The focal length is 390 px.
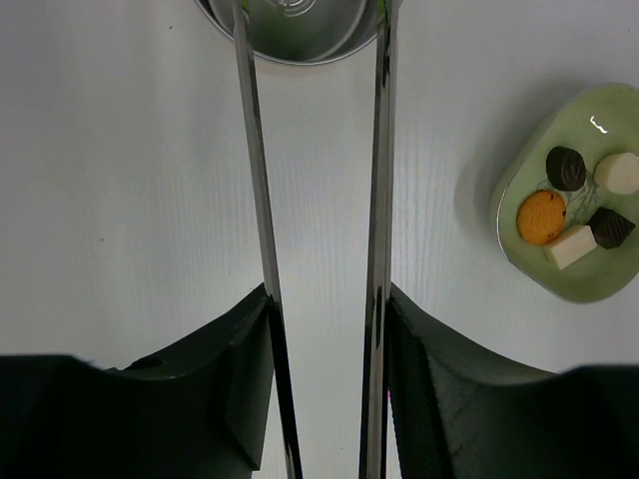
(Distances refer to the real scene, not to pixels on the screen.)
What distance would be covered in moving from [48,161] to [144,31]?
0.328 ft

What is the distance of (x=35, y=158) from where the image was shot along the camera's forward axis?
239 millimetres

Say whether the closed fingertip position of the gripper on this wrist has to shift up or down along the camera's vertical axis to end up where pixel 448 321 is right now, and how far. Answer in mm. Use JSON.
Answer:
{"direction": "down", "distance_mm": 49}

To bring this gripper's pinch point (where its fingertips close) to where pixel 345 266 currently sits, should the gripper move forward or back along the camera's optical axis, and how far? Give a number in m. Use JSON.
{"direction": "forward", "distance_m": 0.146}

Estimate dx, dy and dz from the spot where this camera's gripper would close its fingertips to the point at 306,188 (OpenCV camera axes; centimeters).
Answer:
(-1.4, -5.6, 12.5)

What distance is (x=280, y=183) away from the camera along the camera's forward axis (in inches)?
10.62

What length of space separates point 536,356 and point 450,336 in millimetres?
319

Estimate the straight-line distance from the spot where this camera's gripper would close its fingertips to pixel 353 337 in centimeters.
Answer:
17.5

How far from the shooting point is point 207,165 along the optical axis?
0.847 ft

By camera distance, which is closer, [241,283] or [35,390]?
[35,390]

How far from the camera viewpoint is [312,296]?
0.974ft

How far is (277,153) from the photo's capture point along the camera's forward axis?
0.26m

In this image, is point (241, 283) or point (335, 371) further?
point (335, 371)

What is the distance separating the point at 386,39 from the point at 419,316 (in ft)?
0.71

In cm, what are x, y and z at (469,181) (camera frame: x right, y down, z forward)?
(11.0, -4.5, 29.4)

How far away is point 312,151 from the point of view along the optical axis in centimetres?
26.8

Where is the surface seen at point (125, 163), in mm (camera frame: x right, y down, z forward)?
(-128, -50, 249)

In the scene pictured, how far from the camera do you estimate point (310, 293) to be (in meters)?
0.30

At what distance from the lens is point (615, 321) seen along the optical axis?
35.8 centimetres

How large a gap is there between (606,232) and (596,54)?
0.13 meters

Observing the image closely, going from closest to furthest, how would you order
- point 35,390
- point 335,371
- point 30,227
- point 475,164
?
point 35,390 → point 30,227 → point 475,164 → point 335,371

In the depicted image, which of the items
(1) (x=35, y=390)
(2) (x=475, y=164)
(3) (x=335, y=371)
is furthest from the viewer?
(3) (x=335, y=371)

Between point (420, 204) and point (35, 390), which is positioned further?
point (420, 204)

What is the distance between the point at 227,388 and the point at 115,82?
22.9cm

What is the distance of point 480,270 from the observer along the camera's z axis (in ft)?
1.04

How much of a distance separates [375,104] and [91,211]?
0.664 ft

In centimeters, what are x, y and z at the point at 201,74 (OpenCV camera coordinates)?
(-7.7, -10.4, 24.3)
